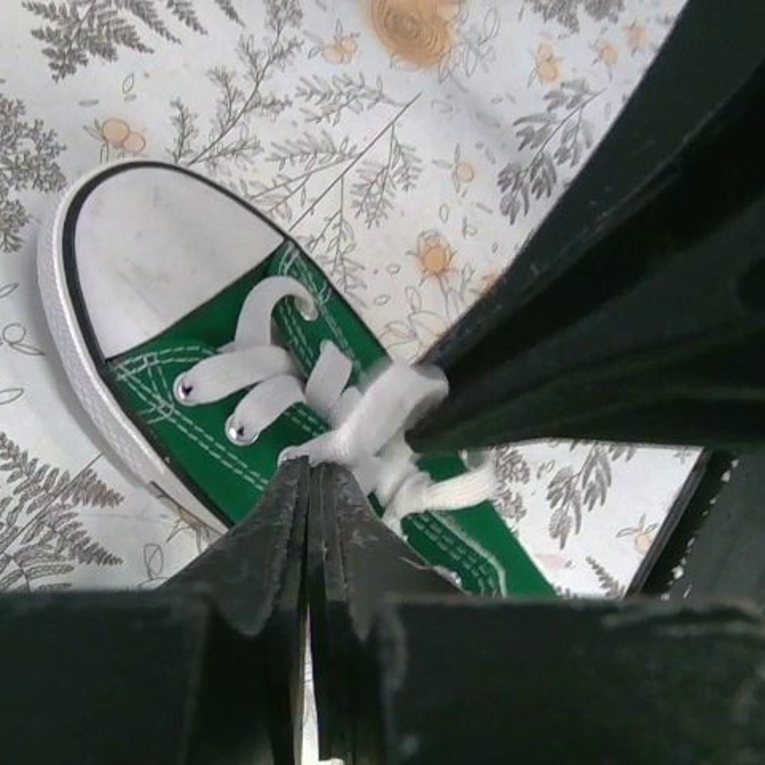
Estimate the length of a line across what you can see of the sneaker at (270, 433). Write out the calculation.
Real size ≈ 8.2 cm
Edge pixels: (196, 514), (367, 329)
Size in the image = sqrt((367 - 196)^2 + (514 - 329)^2) = 252 px
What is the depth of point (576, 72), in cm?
35.2
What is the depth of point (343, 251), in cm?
27.4
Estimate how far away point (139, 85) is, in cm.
26.0
